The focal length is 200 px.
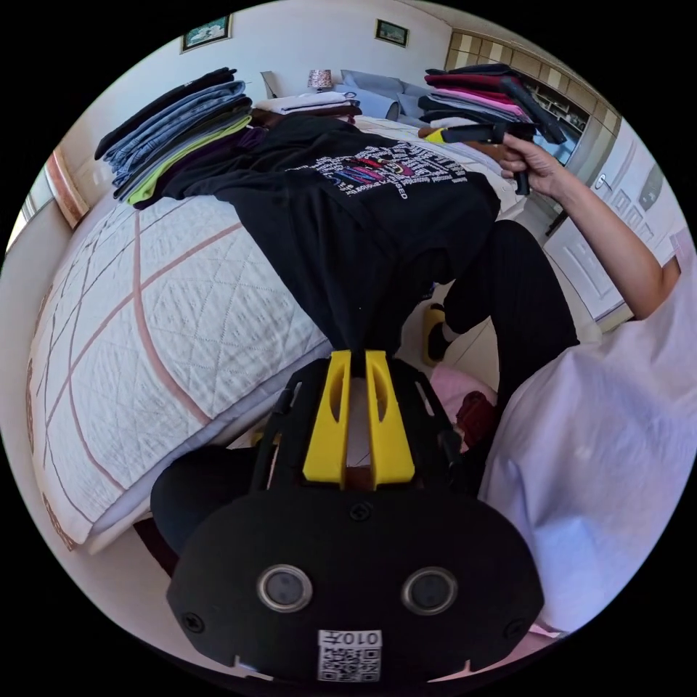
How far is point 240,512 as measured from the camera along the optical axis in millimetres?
44

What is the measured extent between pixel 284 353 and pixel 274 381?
4.3 centimetres

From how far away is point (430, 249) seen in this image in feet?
1.074

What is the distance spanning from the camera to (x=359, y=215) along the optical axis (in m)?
0.257

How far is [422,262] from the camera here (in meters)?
0.333

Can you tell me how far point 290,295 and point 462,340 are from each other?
1033 mm

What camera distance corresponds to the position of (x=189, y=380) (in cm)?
19.5

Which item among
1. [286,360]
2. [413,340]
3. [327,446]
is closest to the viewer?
[327,446]

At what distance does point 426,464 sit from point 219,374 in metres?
0.238

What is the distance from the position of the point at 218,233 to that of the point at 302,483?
327 mm

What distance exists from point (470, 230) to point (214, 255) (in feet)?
1.639

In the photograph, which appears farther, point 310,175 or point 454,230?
point 454,230

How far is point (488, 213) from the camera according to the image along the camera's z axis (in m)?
0.377

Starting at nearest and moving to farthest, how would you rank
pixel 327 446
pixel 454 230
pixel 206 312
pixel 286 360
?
pixel 327 446 < pixel 206 312 < pixel 286 360 < pixel 454 230

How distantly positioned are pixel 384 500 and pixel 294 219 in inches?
12.06

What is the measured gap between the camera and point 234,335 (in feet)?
0.703

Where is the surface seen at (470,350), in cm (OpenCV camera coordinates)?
(65.9, -3.0, 100.7)

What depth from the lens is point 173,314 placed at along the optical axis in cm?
18.7

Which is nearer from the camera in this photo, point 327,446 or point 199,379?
point 327,446

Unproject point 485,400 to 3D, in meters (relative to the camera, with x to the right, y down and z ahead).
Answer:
(0.329, 0.109, 0.429)

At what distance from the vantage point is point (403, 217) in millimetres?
284

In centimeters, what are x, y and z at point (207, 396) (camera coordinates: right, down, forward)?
(-17.7, 4.9, 21.1)

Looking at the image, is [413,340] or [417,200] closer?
[417,200]
